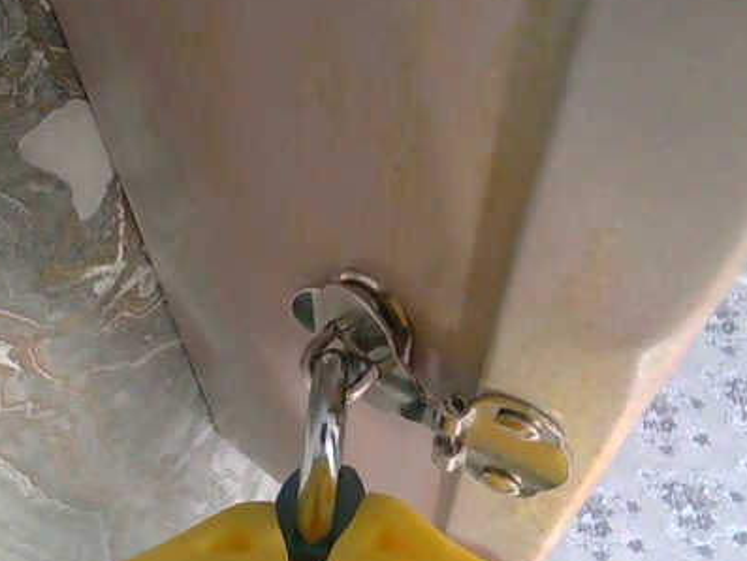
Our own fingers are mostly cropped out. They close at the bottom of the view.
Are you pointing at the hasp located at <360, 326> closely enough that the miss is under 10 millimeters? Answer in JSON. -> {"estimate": false}
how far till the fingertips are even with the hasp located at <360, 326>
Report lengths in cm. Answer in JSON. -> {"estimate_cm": 1.5}
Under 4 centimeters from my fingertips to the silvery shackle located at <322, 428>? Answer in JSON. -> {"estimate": true}
